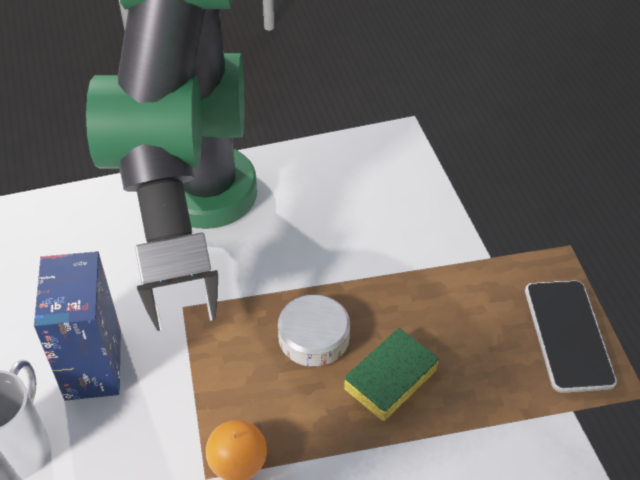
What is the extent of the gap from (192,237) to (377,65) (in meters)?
1.534

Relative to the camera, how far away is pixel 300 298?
3.510ft

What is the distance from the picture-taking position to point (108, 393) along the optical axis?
3.333ft

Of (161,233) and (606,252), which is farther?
(606,252)

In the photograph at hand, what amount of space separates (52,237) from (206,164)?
0.232 meters

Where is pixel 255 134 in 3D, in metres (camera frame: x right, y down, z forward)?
(-0.160, -0.262, 2.214)

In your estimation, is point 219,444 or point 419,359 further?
point 419,359

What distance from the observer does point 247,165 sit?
1214 mm

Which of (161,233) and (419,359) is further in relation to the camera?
(419,359)

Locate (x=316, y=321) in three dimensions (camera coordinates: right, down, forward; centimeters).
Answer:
(-0.4, 9.6, 104.9)

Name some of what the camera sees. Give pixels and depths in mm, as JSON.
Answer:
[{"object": "can", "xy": [314, 330], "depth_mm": 1040}, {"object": "mug", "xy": [27, 426], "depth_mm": 907}]

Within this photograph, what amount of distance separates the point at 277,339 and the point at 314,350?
0.222 ft

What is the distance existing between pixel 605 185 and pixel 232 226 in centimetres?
122.3

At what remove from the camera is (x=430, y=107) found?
2286 millimetres

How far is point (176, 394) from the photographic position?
3.359ft

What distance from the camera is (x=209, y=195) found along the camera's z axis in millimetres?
1173

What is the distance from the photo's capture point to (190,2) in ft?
2.964

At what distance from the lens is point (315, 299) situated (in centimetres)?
106.9
